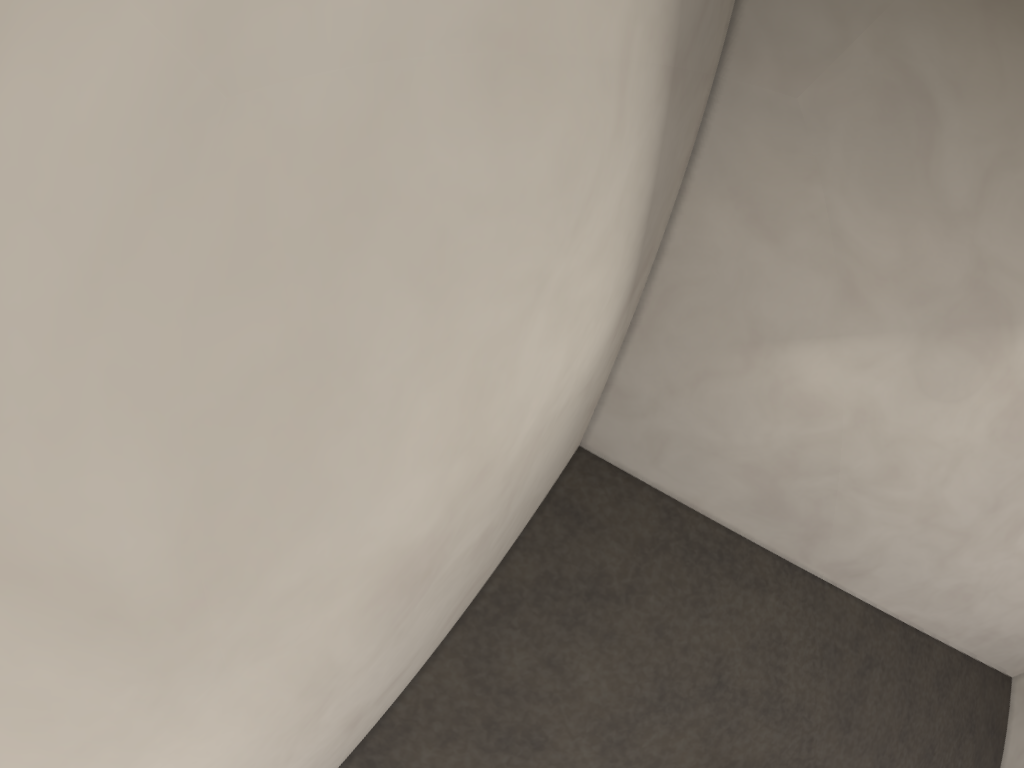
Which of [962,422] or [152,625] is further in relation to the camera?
[962,422]

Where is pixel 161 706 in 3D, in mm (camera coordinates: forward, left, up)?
(211, 327, -300)

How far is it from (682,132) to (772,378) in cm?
110.8

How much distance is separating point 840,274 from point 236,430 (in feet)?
5.495

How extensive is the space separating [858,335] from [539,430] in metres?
1.281

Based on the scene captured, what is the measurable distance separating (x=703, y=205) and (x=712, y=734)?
7.990 ft

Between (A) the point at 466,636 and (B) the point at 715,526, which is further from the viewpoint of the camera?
(B) the point at 715,526

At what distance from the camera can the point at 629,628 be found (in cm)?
184.0

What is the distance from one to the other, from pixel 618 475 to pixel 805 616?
1.556m

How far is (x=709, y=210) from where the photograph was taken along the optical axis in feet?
4.313

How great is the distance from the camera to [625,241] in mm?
934

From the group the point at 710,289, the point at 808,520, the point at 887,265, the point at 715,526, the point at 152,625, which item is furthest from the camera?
the point at 715,526

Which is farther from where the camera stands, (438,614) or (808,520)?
(808,520)

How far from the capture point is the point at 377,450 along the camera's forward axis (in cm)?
40.0

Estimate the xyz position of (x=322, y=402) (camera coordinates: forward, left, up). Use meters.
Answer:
(0.291, 0.140, -0.014)

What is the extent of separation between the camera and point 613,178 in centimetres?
62.7

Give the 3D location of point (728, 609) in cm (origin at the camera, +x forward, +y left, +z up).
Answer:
(191.5, -121.1, -126.2)

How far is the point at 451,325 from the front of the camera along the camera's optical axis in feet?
1.356

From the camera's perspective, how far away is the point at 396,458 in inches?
17.57

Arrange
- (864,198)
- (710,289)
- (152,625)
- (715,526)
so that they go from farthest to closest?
(715,526) > (710,289) > (864,198) > (152,625)

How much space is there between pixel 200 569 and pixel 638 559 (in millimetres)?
2241

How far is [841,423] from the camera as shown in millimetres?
1453

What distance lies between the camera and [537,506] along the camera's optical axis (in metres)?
2.195
